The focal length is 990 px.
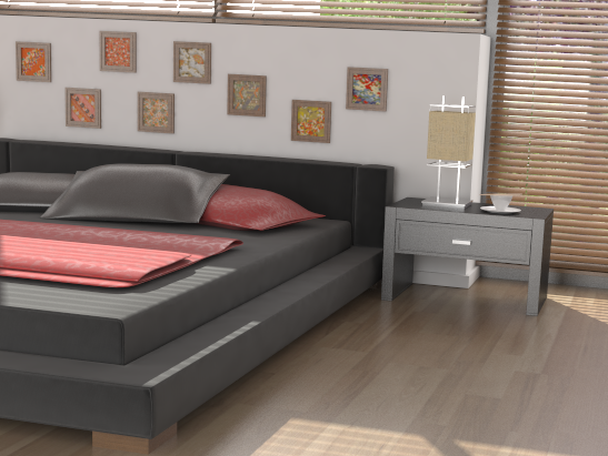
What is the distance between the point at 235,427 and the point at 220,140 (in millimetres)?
2484

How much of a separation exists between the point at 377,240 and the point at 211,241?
3.75 feet

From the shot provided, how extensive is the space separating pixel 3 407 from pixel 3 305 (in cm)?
30

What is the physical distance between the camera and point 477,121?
15.2ft

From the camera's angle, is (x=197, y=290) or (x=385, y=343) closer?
(x=197, y=290)

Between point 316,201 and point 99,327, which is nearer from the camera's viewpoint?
point 99,327

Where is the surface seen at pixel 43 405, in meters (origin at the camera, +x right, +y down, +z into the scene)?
(-0.67, 0.46, 2.62)

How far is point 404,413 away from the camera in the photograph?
2.90 m

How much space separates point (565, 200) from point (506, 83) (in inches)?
25.3

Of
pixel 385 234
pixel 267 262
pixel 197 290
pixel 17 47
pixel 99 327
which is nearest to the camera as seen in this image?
pixel 99 327

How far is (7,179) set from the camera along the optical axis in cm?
464

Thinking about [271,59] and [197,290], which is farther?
[271,59]

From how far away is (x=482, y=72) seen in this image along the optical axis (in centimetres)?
467

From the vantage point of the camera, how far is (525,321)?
4.07 m

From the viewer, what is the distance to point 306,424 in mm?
2800

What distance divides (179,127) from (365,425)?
266 centimetres

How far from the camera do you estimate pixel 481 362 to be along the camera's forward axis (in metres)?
3.45

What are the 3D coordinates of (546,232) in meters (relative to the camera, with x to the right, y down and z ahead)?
(1.05, 0.02, 4.21)

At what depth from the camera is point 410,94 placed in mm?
4668

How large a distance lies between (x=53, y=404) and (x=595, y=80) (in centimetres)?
310

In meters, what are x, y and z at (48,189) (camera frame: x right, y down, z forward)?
(-1.14, -0.17, 4.59)

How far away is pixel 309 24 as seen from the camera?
5064 mm

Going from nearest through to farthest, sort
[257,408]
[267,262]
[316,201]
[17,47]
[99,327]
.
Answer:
[99,327]
[257,408]
[267,262]
[316,201]
[17,47]
